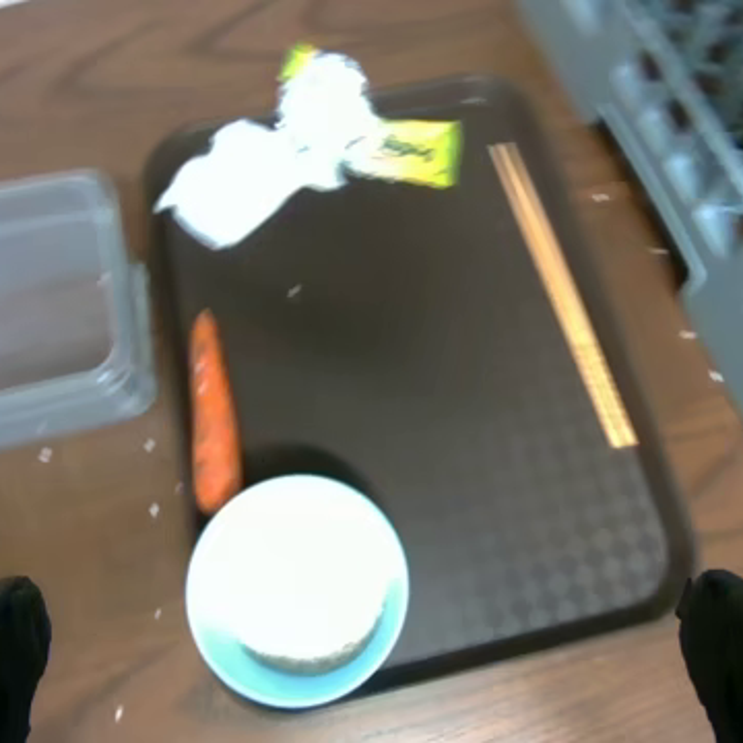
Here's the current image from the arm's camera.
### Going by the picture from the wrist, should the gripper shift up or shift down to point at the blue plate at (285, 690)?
Head down to aim at the blue plate.

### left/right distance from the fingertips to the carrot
About 0.089 meters left.

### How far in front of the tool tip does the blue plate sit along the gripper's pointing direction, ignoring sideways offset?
Close to 0.180 meters.

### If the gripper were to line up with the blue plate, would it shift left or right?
From what I can see, left.

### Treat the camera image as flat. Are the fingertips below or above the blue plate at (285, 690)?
In the camera image, the fingertips are above the blue plate at (285, 690).

